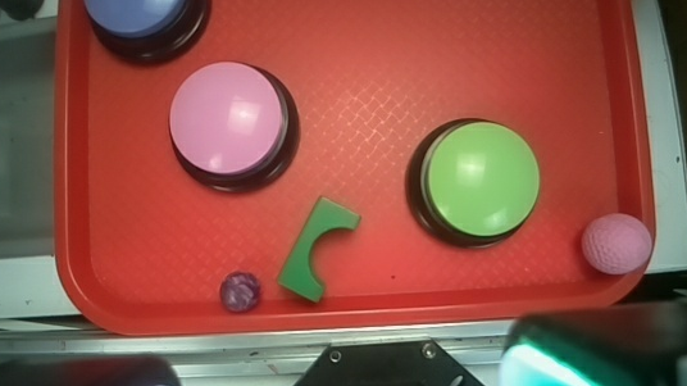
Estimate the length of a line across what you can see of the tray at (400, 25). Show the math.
Physical size ≈ 41.8 cm
Edges: (55, 125), (645, 125)
Size in pixels = 645 − 55 = 590 px
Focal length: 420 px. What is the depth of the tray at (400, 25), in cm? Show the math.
Depth = focal length × physical size ÷ size in pixels = 420 × 41.8 ÷ 590 = 29.8 cm
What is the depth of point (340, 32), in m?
0.300
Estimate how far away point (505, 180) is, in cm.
25.5
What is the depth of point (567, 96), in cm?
30.4
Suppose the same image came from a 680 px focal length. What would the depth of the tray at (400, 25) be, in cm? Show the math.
Depth = focal length × physical size ÷ size in pixels = 680 × 41.8 ÷ 590 = 48.2 cm
